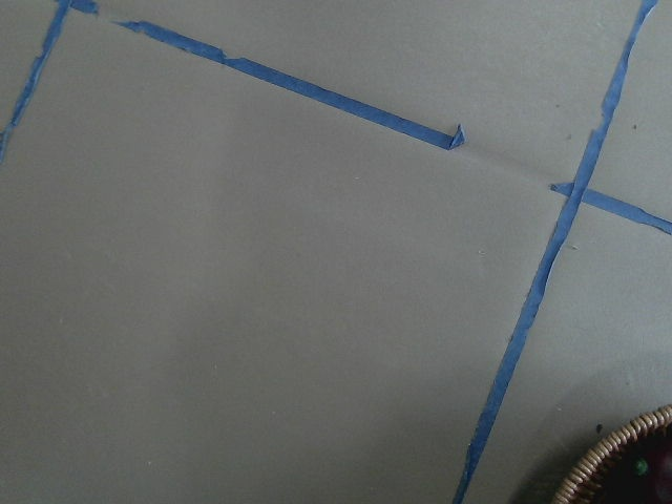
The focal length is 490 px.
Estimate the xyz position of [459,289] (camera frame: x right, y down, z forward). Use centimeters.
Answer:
(8.5, 2.7, 33.8)

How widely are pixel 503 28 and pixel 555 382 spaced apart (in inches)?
9.87

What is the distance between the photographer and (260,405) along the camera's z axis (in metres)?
0.340

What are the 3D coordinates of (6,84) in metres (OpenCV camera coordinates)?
(-0.245, -0.123, 0.358)

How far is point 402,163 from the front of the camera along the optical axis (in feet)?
1.127

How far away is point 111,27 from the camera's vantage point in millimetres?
357

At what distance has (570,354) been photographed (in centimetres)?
33.2

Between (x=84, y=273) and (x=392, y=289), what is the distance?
0.221m

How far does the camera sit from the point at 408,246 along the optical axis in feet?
1.118

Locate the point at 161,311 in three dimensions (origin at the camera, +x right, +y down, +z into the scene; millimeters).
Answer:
(-126, 44, 346)

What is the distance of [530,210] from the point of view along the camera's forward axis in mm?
338

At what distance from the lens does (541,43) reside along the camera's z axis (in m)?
0.344

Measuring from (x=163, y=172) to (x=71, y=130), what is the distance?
0.248 ft

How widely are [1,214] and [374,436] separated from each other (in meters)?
0.313

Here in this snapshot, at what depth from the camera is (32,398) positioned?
1.139 ft

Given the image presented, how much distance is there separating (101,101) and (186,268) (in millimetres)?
138

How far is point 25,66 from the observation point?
14.10 inches

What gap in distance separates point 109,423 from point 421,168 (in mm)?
286
